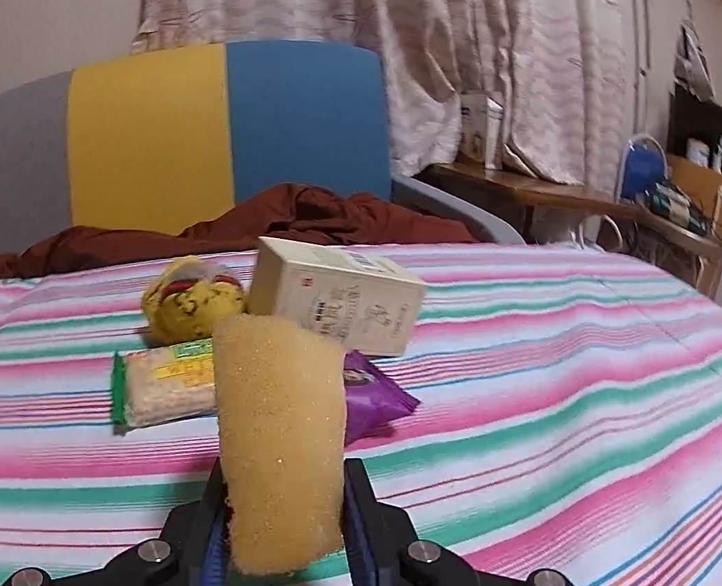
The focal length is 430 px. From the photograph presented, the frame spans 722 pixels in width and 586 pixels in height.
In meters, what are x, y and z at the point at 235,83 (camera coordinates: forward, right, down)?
(0.865, -0.262, -0.495)

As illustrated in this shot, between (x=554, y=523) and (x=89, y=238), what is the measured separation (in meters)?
0.500

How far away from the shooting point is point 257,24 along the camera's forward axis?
0.989 m

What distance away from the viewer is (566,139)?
1.268 m

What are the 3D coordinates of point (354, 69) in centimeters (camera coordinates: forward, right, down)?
(96.2, 0.5, -56.4)

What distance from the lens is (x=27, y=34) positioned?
78.4 centimetres

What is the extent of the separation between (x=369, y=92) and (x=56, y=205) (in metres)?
0.792

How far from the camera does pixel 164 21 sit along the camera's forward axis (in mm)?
909

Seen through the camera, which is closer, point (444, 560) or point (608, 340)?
point (444, 560)

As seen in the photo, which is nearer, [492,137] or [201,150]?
[201,150]

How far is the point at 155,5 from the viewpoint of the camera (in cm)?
88.4

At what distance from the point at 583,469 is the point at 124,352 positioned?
0.938 feet

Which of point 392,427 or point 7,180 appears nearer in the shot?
point 392,427

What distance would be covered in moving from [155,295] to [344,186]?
0.786 metres

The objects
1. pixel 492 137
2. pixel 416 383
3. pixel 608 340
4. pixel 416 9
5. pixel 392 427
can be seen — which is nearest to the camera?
pixel 392 427

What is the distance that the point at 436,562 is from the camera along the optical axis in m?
0.072

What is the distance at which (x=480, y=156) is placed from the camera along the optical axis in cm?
117.5

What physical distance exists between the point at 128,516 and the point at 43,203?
37.08 inches

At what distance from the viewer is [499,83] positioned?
1109mm

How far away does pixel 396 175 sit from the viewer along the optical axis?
1.073 m

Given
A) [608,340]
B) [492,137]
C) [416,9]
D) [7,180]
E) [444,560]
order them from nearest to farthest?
[444,560], [608,340], [7,180], [416,9], [492,137]

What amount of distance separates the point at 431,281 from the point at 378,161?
68.6 centimetres

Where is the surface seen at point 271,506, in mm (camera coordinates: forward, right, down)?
(75, -17, 42)
